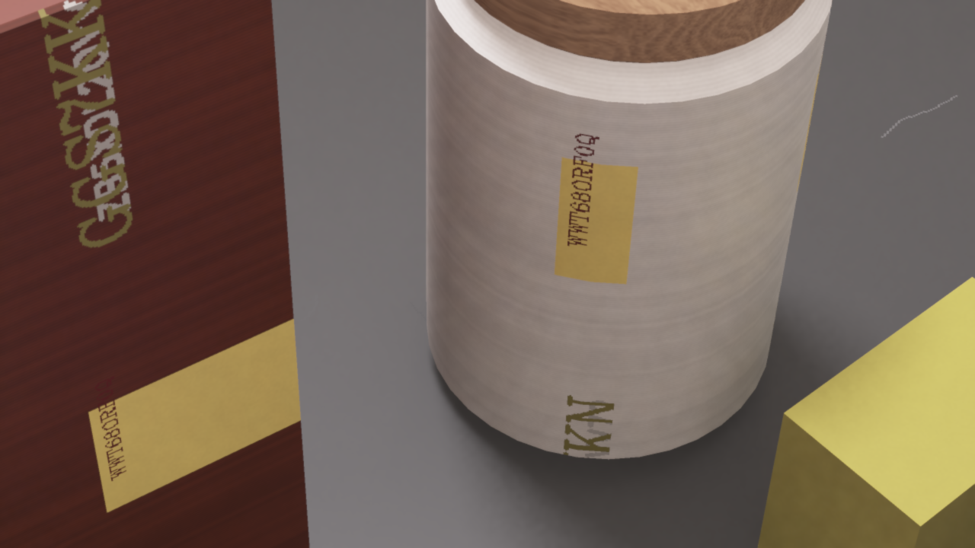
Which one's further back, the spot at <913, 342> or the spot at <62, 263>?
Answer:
spot at <913, 342>
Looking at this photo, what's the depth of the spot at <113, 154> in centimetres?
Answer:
32.8
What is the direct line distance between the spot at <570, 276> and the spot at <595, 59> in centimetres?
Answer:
5.2
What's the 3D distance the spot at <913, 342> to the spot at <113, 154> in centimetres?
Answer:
17.7
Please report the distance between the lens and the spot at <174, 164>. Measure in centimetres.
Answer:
33.7
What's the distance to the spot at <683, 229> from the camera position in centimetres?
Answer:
40.6
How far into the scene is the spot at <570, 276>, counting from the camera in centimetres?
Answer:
41.6
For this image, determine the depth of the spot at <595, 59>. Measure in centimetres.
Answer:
38.0
